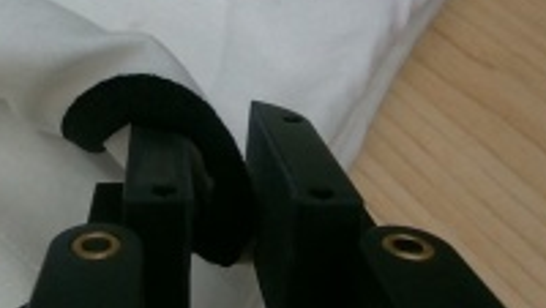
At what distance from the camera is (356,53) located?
17.5cm

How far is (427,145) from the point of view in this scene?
6.88 inches

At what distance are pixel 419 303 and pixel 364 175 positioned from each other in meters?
0.10

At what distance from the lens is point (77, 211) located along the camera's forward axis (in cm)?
12.0

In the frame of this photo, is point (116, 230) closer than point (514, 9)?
Yes

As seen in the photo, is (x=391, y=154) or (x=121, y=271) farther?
(x=391, y=154)

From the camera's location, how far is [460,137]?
0.589 feet

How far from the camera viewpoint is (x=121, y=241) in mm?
70

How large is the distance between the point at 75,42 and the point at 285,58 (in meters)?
0.07

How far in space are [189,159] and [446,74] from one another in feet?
0.41

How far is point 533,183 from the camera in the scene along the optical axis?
0.18 m

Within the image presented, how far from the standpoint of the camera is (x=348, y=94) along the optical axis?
16.8 cm

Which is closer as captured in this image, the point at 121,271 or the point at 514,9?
the point at 121,271

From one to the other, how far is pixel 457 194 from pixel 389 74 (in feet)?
0.13

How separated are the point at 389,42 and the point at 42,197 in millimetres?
111

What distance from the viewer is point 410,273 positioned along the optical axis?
0.07 meters

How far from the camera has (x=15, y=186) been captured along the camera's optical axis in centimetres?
11.9

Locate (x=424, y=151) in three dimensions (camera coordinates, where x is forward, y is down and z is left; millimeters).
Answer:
(173, -1, -40)

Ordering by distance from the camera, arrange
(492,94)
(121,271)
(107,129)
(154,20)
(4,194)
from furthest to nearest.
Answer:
(492,94), (154,20), (4,194), (107,129), (121,271)

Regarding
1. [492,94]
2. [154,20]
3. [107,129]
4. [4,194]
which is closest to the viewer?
[107,129]

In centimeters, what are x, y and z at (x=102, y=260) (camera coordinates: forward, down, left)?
(6.6, 1.2, 2.0)

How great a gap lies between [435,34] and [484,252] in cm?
7.2

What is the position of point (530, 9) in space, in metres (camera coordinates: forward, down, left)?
(0.216, -0.049, -0.085)
